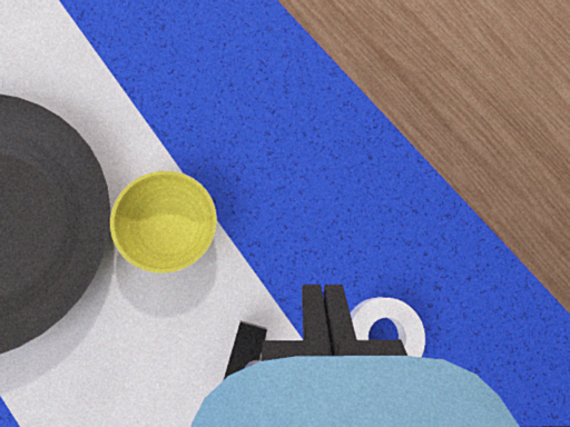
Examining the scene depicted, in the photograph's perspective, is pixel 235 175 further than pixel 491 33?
No

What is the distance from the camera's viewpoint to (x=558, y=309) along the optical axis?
15.56 inches

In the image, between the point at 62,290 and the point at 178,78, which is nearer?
the point at 62,290

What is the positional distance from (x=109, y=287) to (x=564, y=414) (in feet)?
1.316

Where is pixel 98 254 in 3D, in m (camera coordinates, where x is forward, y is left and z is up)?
(0.345, 0.146, -0.032)

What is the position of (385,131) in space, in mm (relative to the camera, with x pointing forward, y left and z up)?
(410, -93, 76)

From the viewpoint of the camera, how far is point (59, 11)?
0.401 metres

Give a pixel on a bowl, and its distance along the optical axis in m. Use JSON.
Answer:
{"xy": [163, 221], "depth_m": 0.373}

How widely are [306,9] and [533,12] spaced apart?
0.624 metres

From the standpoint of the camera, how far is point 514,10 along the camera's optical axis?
119.7cm

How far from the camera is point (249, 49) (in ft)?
1.352

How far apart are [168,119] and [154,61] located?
0.187 feet

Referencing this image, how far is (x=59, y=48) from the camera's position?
395mm

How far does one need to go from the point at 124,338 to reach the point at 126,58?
0.806 feet

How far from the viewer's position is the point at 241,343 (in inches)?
13.54

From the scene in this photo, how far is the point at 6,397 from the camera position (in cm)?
34.3

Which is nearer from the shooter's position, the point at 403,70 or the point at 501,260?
the point at 501,260

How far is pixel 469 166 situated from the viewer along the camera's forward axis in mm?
1106

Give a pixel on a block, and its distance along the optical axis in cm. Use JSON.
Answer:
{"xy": [245, 347], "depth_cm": 34.4}
